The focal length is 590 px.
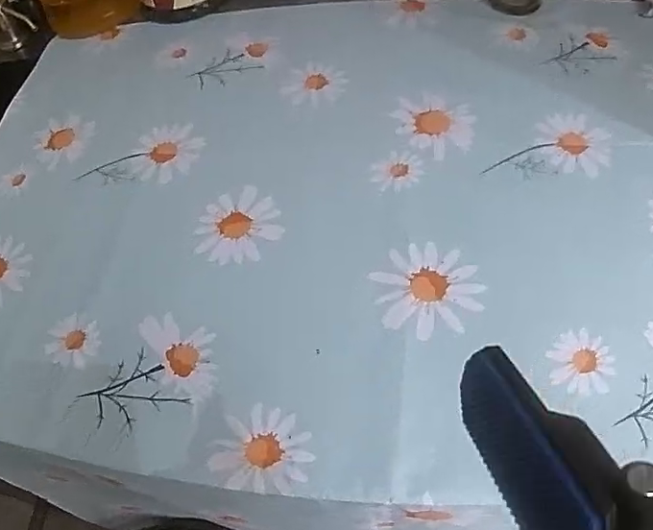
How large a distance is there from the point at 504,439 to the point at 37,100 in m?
0.53

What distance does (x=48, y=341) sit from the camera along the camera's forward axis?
13.58 inches

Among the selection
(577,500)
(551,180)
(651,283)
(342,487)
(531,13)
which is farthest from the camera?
(531,13)

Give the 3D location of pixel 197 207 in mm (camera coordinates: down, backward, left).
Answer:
(-39, -394, 88)

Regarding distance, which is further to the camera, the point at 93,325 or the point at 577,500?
the point at 93,325

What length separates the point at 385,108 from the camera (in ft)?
1.40

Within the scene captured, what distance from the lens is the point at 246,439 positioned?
302 millimetres

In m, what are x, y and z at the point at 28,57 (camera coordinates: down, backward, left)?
(-0.220, -0.541, 0.314)

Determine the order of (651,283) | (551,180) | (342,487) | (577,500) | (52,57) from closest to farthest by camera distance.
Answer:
(577,500) < (342,487) < (651,283) < (551,180) < (52,57)

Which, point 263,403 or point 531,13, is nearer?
point 263,403

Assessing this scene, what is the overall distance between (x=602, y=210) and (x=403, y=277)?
0.462 feet

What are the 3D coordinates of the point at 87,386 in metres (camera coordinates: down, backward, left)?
(0.075, -0.326, 0.139)

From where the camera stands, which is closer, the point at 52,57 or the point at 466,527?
the point at 466,527

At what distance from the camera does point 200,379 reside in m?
0.32

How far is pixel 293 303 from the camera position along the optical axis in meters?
0.34

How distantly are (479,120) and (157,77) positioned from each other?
0.28m

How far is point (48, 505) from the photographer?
3.585ft

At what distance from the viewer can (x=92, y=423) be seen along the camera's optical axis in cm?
31.2

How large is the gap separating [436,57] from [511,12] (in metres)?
0.10

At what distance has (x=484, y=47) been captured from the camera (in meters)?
0.45

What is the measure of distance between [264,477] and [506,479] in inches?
8.41

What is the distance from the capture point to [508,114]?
0.41 metres

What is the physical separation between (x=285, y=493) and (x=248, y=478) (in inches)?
0.85
